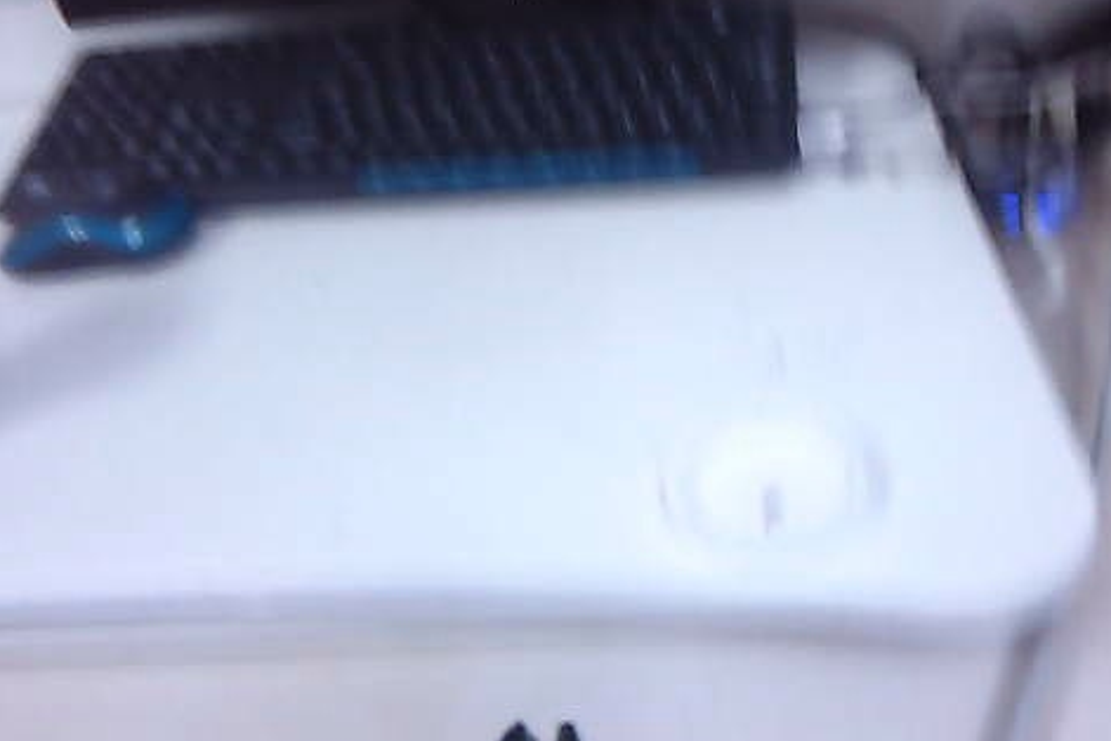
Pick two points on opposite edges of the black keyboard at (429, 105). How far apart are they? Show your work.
Actual size ≈ 42.6 cm
Edges: (38, 133), (793, 80)
Size in the image = sqrt((793 - 38)^2 + (133 - 80)^2) = 757 px
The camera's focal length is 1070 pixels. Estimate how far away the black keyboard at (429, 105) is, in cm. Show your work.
Distance from the camera = focal length * actual size / size in the image = 1070 * 42.6 / 757 = 60.2 cm
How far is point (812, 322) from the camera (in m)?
0.451
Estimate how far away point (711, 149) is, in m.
0.545
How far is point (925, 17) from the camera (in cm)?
67.2
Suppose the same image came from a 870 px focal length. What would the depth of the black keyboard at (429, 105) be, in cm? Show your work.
Distance from the camera = focal length * actual size / size in the image = 870 * 42.6 / 757 = 49.0 cm
